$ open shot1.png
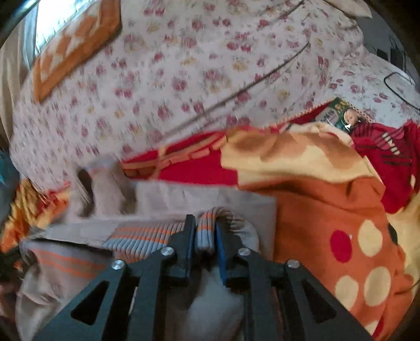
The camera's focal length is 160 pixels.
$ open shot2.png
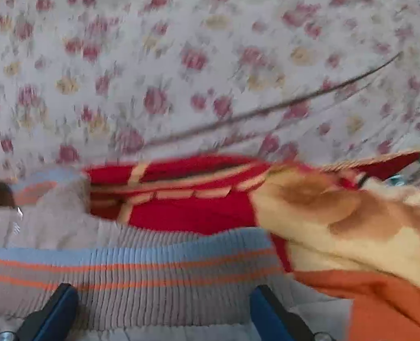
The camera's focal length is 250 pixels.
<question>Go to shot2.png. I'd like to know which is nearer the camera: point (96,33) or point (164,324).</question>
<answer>The nearer one is point (164,324).</answer>
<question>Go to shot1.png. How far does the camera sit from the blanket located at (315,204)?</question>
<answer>Roughly 12.6 cm.</answer>
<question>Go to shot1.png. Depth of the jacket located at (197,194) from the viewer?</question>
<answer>Estimated at 17.5 cm.</answer>
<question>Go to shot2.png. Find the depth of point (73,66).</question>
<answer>Looks like 23.0 cm.</answer>
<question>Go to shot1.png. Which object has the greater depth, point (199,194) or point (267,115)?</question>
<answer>Probably point (267,115).</answer>
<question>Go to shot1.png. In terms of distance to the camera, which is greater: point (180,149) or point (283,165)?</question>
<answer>Point (180,149), by depth.</answer>
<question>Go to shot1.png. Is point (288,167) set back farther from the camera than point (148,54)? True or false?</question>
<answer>false</answer>
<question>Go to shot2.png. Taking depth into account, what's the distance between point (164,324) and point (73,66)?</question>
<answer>Close to 26.5 cm.</answer>
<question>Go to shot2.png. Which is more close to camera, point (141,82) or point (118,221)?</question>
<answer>Point (118,221), it seems.</answer>
